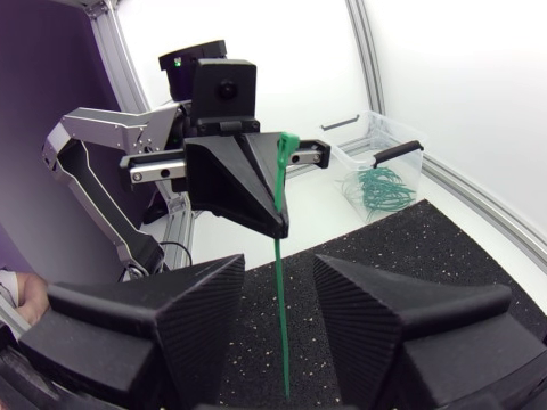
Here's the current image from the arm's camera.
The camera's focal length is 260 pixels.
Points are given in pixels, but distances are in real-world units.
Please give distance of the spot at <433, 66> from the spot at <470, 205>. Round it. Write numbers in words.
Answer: thirty-four centimetres
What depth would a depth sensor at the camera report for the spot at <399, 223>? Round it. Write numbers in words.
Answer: fifty-one centimetres
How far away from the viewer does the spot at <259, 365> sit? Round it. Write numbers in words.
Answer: thirty-five centimetres
